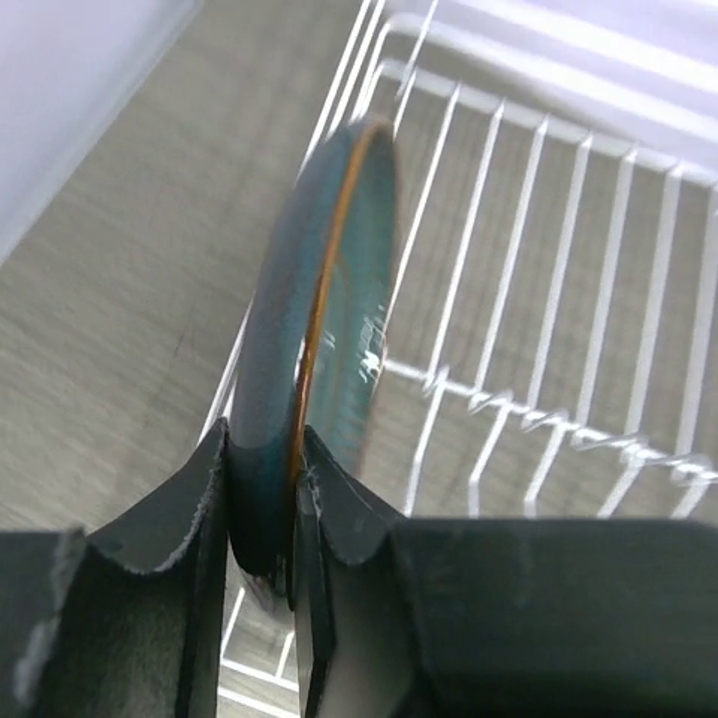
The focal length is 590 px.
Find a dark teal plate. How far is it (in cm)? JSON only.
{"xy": [304, 325], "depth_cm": 11.2}
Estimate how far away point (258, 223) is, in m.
0.362
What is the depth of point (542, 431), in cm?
34.6
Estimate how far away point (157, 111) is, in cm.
37.5
